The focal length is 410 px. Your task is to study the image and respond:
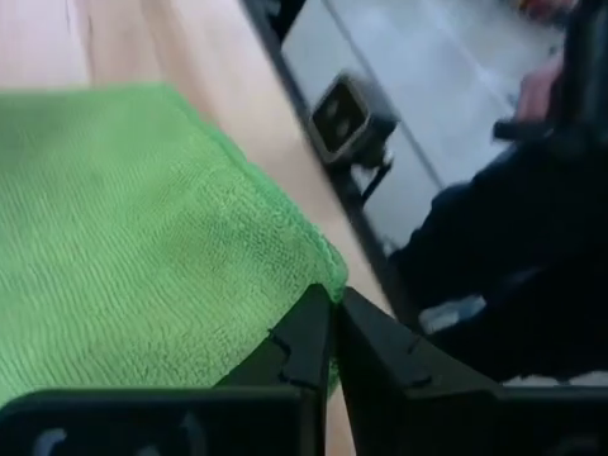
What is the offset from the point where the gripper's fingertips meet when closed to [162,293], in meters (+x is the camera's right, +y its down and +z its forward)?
(-0.066, 0.007, 0.058)

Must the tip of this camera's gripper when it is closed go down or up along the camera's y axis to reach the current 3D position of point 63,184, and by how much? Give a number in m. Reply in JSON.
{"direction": "up", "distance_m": 0.039}

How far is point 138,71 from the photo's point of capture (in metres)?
0.245

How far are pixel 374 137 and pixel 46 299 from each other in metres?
0.195

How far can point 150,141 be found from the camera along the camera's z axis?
20.5 cm

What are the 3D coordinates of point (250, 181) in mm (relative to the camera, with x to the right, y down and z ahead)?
(-26, -22, 194)

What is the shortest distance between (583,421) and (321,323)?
0.163ft

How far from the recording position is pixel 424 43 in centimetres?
307.9

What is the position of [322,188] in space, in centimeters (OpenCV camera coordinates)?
(1.2, -2.6, 27.2)

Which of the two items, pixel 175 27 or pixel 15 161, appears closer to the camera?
pixel 15 161

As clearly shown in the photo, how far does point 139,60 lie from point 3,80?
80 millimetres

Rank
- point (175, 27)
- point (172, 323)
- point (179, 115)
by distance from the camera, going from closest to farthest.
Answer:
point (172, 323) < point (179, 115) < point (175, 27)

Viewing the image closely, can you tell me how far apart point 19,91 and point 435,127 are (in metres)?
2.441

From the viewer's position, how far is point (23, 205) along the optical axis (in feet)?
0.539

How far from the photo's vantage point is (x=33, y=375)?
13.4cm

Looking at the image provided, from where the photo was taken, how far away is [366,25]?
276.3 centimetres

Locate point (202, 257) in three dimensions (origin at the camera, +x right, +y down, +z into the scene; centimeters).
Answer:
(-4.5, 1.3, 18.1)

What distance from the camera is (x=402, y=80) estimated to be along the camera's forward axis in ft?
8.341

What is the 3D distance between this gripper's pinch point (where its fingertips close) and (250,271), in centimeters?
7.6

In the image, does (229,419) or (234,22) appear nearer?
(229,419)

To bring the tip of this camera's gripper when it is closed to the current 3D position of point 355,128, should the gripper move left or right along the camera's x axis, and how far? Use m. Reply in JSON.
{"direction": "right", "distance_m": 0.025}

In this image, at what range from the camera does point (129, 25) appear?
0.265m

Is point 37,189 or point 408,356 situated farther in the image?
point 37,189

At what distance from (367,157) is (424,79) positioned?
2.731 m

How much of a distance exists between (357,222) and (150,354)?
0.158m

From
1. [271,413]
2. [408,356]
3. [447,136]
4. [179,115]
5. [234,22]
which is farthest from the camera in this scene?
[447,136]

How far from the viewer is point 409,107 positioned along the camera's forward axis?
2.402m
